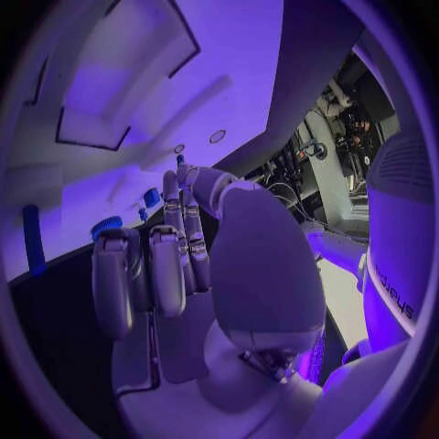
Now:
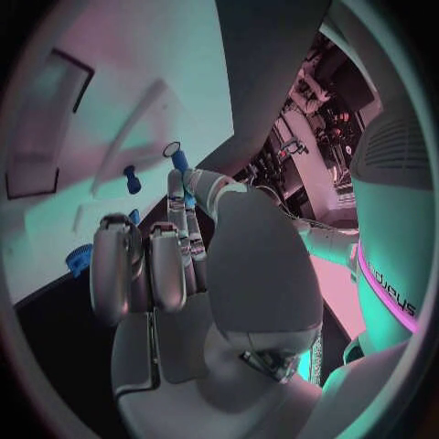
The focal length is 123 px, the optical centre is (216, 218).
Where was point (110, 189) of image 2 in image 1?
[156, 163]
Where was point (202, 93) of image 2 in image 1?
[252, 93]
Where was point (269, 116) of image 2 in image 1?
[296, 117]
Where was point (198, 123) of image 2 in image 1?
[242, 117]
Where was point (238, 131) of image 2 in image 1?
[269, 128]
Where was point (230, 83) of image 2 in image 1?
[274, 88]
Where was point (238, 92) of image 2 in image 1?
[277, 96]
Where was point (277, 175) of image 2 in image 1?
[296, 175]
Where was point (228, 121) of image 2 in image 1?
[263, 118]
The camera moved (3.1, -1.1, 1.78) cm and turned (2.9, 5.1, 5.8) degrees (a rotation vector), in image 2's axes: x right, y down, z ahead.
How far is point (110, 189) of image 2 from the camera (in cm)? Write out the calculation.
Match in image 1: (156, 163)
Lens distortion: too large to triangulate
Depth ≈ 10.1 cm
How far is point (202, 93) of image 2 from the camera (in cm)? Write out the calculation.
Match in image 1: (252, 93)
Lens distortion: too large to triangulate
Depth ≈ 9.2 cm
